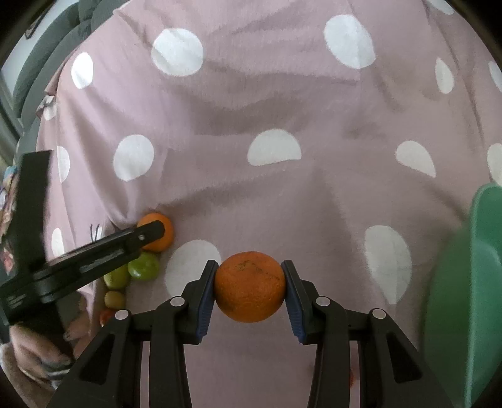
- If the green fruit located at (x=145, y=268) and the orange located at (x=250, y=281) were both pushed rightward across the camera's view, which of the orange located at (x=250, y=281) or the green fruit located at (x=145, y=268) would be in the lead?
- the orange
- By the rule that equal-sized things look smaller with distance, which of two equal-sized objects at these positions would seem largest, the orange located at (x=250, y=281) or the green fruit located at (x=145, y=268)?
- the orange
- If you walked around to the far side and faced the camera, would the orange located at (x=250, y=281) be on your right or left relative to the green fruit located at (x=145, y=268)?
- left
